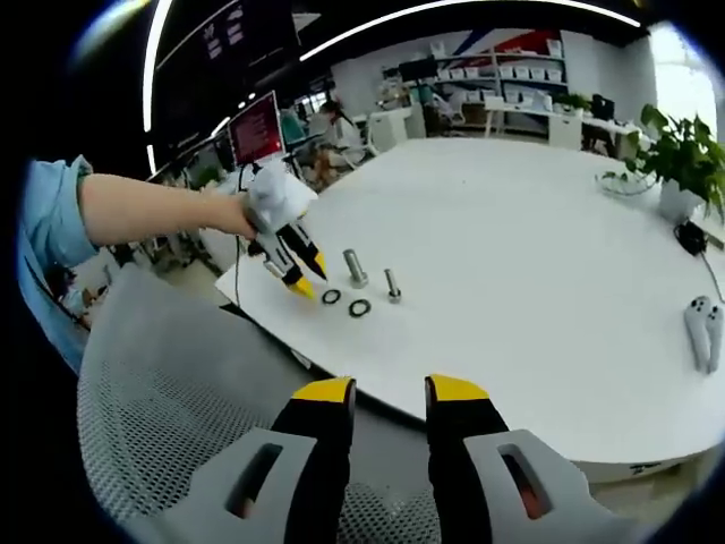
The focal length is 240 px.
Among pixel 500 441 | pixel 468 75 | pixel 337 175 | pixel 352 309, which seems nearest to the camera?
pixel 500 441

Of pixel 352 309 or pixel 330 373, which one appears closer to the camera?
pixel 330 373

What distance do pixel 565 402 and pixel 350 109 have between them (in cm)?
542.8

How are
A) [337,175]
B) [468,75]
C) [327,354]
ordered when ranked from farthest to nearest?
[468,75], [337,175], [327,354]

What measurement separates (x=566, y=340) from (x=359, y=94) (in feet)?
17.247

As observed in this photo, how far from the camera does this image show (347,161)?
229.7cm

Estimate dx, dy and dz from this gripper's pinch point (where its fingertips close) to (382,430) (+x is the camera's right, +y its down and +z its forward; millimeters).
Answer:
(-9, 120, 98)

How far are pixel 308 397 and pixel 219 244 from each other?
2553 millimetres

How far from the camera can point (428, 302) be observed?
34.5 cm

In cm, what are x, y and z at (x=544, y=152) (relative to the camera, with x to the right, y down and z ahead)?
(67.7, -49.5, 72.5)

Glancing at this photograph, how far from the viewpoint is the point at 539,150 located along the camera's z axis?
75.4 centimetres

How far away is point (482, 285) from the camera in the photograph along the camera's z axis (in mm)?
342

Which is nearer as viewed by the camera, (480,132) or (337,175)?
(337,175)

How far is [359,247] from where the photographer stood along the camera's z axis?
49.5 centimetres

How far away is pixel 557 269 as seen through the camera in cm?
31.7

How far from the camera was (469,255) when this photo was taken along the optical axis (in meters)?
0.396

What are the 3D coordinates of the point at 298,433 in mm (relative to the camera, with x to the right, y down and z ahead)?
(-26, 52, 62)

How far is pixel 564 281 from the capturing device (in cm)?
29.5

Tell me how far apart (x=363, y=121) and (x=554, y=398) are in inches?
122.80

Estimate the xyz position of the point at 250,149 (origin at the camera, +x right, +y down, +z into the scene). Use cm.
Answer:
(-50.0, -48.0, 74.4)

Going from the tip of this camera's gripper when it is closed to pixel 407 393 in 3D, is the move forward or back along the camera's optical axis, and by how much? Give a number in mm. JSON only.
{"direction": "forward", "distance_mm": 124}

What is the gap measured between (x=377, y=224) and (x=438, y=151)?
0.604 meters

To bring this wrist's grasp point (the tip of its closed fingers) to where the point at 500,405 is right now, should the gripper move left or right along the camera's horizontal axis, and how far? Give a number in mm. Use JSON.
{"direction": "right", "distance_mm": 120}

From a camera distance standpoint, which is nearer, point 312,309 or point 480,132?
point 312,309

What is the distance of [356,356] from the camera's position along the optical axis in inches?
12.11

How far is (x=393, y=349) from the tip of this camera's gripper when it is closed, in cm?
17.9

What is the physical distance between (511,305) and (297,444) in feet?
1.056
